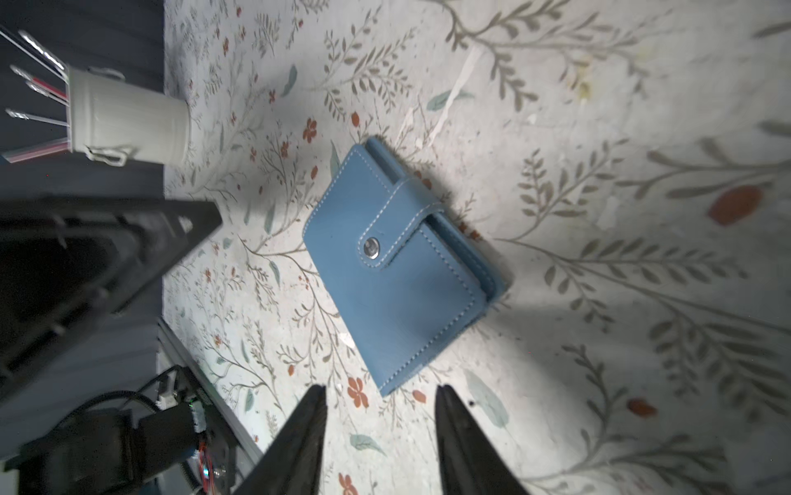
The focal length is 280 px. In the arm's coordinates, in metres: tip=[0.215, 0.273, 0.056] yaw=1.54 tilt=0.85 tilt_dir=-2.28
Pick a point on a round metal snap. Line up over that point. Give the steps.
Round metal snap: at (372, 244)
Spot straight below the gripper: (449, 363)
Error right in the picture ≈ -0.029 m
Error up in the picture ≈ 0.051 m
Picture right, in the arm's axes = (cos(yaw), sin(yaw)) = (cos(1.54), sin(1.54)) = (0.031, 1.000)
Picture up, in the arm's axes = (-sin(yaw), cos(yaw)) = (-1.000, 0.031)
Move = error right × picture right + error up × picture up = -0.029 × (0.031, 1.000) + 0.051 × (-1.000, 0.031) = (-0.052, -0.027) m
New position = tip + move = (0.215, 0.273) + (-0.052, -0.027) = (0.163, 0.246) m
Length of the move = √((-0.052)² + (-0.027)²) = 0.059 m
Lined up before moving (within 0.02 m)? 0.059 ≥ 0.02, so no
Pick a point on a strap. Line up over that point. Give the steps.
Strap: at (410, 203)
Spot straight below the gripper: (449, 363)
Error right in the picture ≈ -0.007 m
Error up in the picture ≈ 0.068 m
Picture right, in the arm's axes = (cos(yaw), sin(yaw)) = (cos(1.54), sin(1.54)) = (0.031, 1.000)
Picture up, in the arm's axes = (-sin(yaw), cos(yaw)) = (-1.000, 0.031)
Move = error right × picture right + error up × picture up = -0.007 × (0.031, 1.000) + 0.068 × (-1.000, 0.031) = (-0.068, -0.005) m
New position = tip + move = (0.215, 0.273) + (-0.068, -0.005) = (0.147, 0.268) m
Length of the move = √((-0.068)² + (-0.005)²) = 0.068 m
Lined up before moving (within 0.02 m)? 0.068 ≥ 0.02, so no
